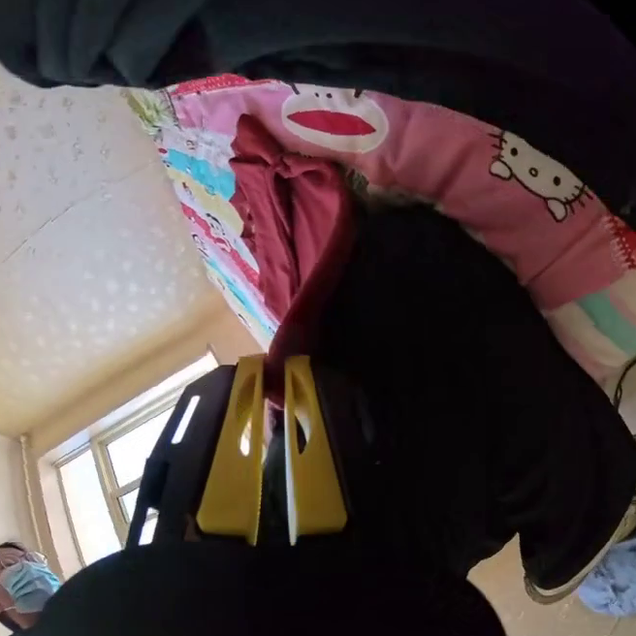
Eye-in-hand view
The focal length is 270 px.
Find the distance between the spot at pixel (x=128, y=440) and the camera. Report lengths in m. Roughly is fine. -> The z-distance from the camera to the spot at pixel (x=128, y=440) is 1.7 meters.
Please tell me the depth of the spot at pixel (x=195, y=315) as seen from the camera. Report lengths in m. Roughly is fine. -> From where the picture was taken, the spot at pixel (x=195, y=315) is about 2.0 meters away.
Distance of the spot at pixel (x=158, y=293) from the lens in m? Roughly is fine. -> The spot at pixel (x=158, y=293) is at a depth of 1.6 meters.
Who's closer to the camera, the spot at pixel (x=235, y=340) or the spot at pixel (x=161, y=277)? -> Looking at the spot at pixel (x=235, y=340) and the spot at pixel (x=161, y=277), what sits nearer the lens is the spot at pixel (x=161, y=277).
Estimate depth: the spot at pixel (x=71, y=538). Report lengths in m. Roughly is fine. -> Looking through the camera, the spot at pixel (x=71, y=538) is about 1.1 meters away.
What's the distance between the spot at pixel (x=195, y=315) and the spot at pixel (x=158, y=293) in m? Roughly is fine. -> The direct distance between the spot at pixel (x=195, y=315) and the spot at pixel (x=158, y=293) works out to 0.4 meters.
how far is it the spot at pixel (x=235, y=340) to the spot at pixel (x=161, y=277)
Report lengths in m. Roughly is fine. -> A string stretched from the spot at pixel (x=235, y=340) to the spot at pixel (x=161, y=277) would measure 0.7 meters.
